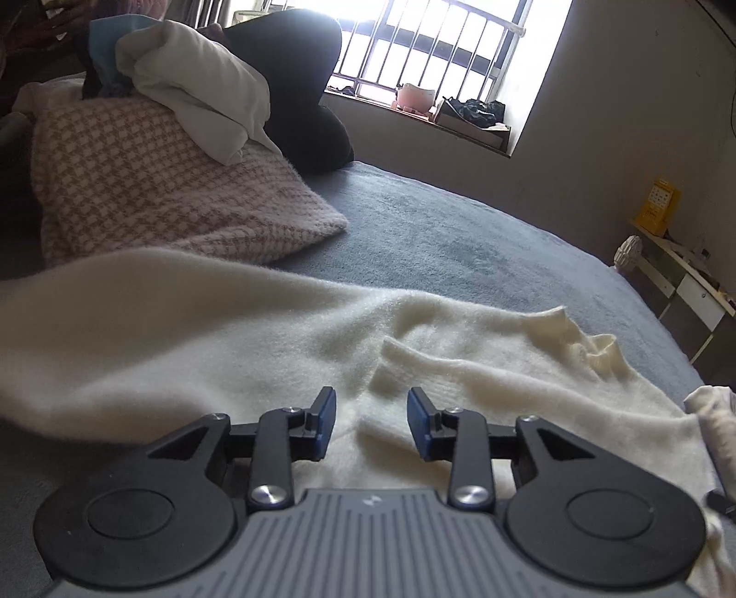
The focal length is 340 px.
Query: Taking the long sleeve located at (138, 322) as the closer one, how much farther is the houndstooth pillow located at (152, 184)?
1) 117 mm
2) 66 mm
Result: 2) 66 mm
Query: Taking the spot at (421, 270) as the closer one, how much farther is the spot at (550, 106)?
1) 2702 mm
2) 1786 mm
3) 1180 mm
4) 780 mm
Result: 4) 780 mm
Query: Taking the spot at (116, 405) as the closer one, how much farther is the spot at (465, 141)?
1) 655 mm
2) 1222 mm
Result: 2) 1222 mm
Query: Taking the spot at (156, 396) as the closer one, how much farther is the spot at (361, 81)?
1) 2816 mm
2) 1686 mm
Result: 2) 1686 mm
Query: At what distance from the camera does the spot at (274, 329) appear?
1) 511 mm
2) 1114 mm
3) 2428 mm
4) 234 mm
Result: 4) 234 mm
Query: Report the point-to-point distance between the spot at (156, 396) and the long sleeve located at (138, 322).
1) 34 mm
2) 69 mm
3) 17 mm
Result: 2) 69 mm
